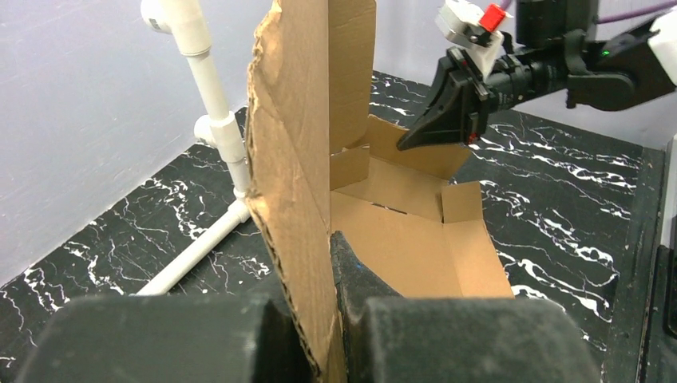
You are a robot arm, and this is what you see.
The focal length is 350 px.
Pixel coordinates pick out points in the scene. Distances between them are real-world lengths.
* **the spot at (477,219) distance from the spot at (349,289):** 46.0 centimeters
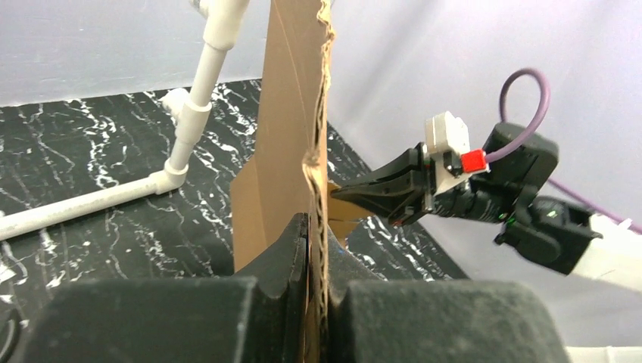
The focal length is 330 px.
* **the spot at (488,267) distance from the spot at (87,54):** 89.1 centimeters
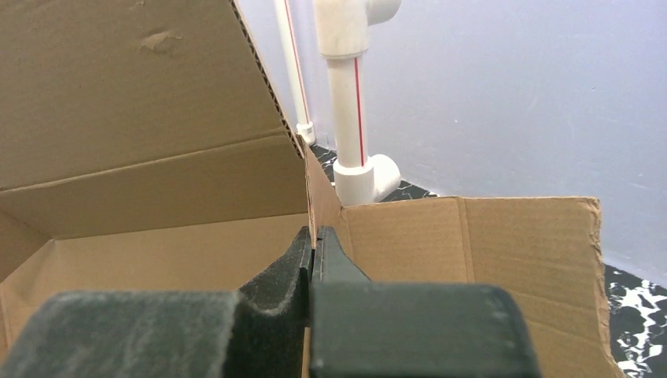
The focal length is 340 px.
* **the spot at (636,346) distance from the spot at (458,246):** 27.3 centimeters
